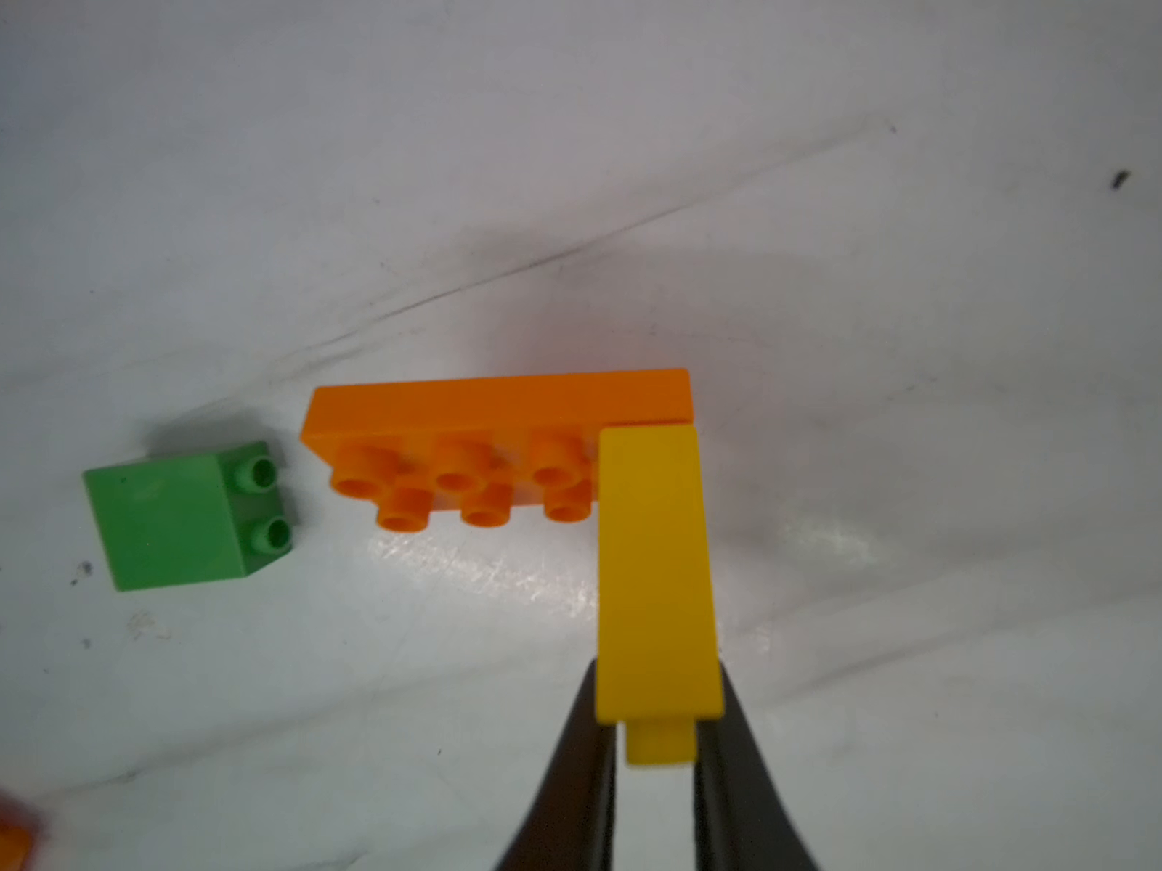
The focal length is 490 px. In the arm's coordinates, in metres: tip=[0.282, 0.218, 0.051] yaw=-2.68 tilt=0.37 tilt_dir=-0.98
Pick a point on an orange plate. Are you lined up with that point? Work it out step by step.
Orange plate: pixel (478, 446)
Where the gripper would land: (664, 596)
Error right in the picture ≈ -0.033 m
Error up in the picture ≈ 0.046 m
Picture right, in the arm's axes = (cos(yaw), sin(yaw)) = (cos(-2.68), sin(-2.68)) = (-0.895, -0.445)
Picture up, in the arm's axes = (-sin(yaw), cos(yaw)) = (0.445, -0.895)
Move = error right × picture right + error up × picture up = -0.033 × (-0.895, -0.445) + 0.046 × (0.445, -0.895) = (0.050, -0.026) m
Target = tip + move = (0.282, 0.218) + (0.050, -0.026) = (0.332, 0.192) m
Distance to move = √(0.050² + (-0.026)²) = 0.056 m
Lined up (within 0.02 m)? 0.056 ≥ 0.02, so no
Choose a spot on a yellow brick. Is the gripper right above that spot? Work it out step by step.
Yellow brick: pixel (657, 639)
Where the gripper would land: (664, 596)
Error right in the picture ≈ 0.001 m
Error up in the picture ≈ 0.025 m (as if seen from straight overhead; perspective puts the point's pixel below the landing spot)
Picture right, in the arm's axes = (cos(yaw), sin(yaw)) = (cos(-2.68), sin(-2.68)) = (-0.895, -0.445)
Picture up, in the arm's axes = (-sin(yaw), cos(yaw)) = (0.445, -0.895)
Move = error right × picture right + error up × picture up = 0.001 × (-0.895, -0.445) + 0.025 × (0.445, -0.895) = (0.010, -0.023) m
Target = tip + move = (0.282, 0.218) + (0.010, -0.023) = (0.292, 0.195) m
Distance to move = √(0.010² + (-0.023)²) = 0.025 m
Lined up (within 0.02 m)? 0.025 ≥ 0.02, so no
